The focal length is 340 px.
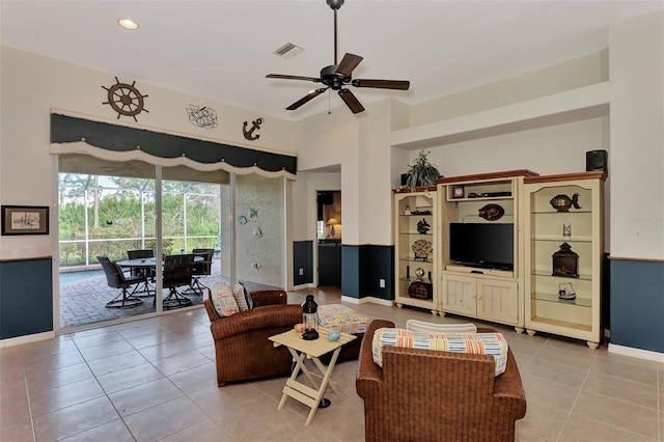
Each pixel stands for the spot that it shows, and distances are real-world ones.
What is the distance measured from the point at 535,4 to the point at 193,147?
486 centimetres

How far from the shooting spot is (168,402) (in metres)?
2.70

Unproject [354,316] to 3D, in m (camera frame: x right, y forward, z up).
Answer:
(0.24, 3.58, -1.02)

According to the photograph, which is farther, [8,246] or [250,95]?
[250,95]

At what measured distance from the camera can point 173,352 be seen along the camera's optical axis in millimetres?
3717

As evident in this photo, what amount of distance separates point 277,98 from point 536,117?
3.84m

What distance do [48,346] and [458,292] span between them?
5.24 meters

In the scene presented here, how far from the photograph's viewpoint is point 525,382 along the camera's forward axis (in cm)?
300

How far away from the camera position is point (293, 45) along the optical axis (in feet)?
12.8

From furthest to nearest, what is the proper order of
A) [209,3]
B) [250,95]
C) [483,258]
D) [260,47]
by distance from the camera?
[250,95], [483,258], [260,47], [209,3]

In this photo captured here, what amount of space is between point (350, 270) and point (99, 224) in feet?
12.8

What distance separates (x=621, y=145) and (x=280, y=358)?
409cm

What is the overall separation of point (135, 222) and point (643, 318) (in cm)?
642

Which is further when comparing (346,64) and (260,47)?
(260,47)

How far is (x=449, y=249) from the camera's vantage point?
16.8 feet

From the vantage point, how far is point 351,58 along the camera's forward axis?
105 inches

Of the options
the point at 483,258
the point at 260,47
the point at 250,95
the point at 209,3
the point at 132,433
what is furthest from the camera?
the point at 250,95

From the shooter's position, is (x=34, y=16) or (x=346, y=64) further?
(x=34, y=16)

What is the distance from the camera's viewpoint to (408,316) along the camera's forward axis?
504cm

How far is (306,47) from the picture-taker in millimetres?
3932

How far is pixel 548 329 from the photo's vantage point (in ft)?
13.3

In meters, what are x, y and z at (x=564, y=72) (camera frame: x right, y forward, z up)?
(3.01, 4.34, 1.92)

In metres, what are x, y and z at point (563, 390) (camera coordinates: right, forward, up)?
(1.96, 2.83, -1.43)
